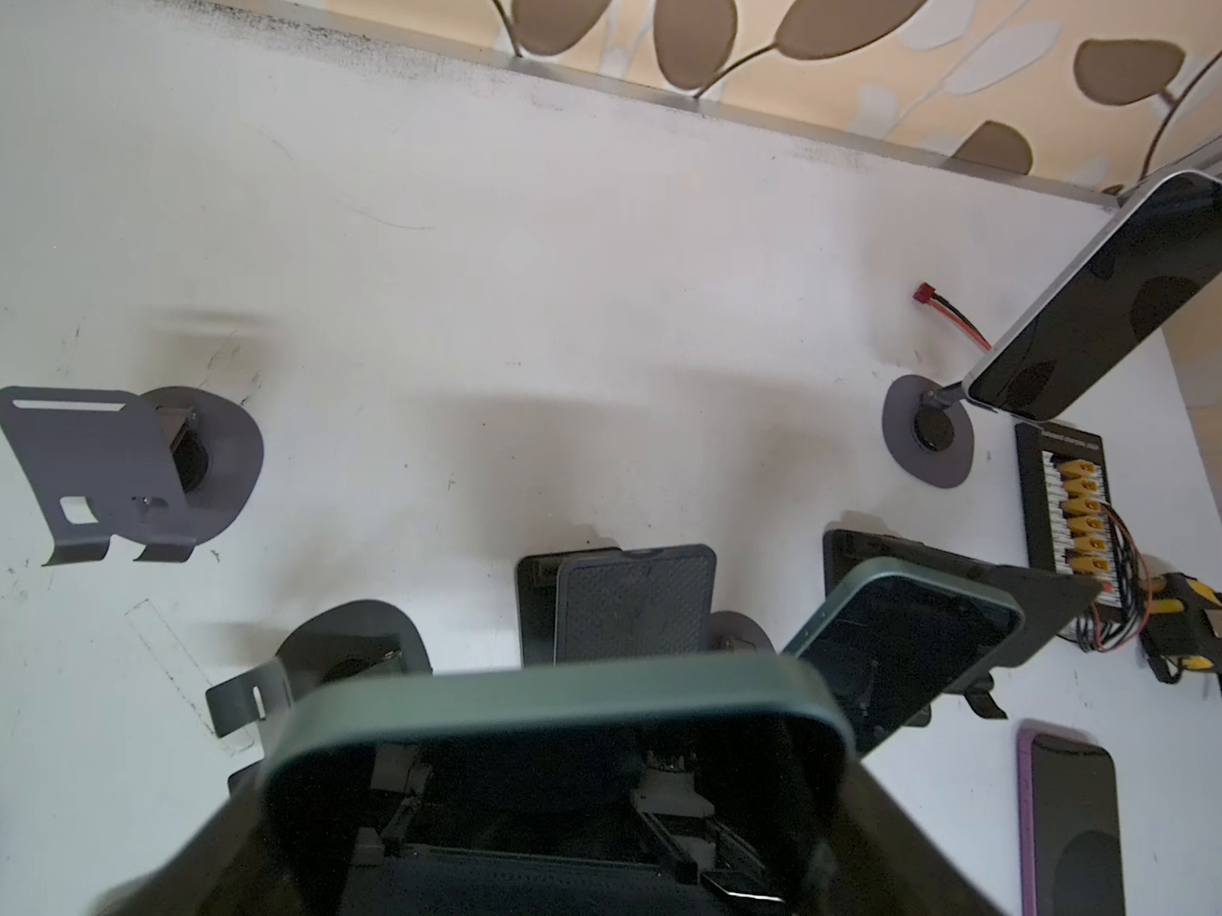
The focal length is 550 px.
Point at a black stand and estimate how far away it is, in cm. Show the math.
Position in the image: (925, 421)
Edges: (919, 478), (937, 384)
Size in pixels = √((937 - 919)² + (478 - 384)²) = 96 px
Actual size ≈ 7.1 cm
Distance from the camera = focal length × actual size / size in pixels = 550 × 7.1 / 96 = 40.7 cm
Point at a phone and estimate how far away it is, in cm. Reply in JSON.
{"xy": [1186, 225], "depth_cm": 28.6}
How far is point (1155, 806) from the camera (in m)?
0.387
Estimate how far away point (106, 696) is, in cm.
27.0
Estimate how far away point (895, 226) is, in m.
0.482
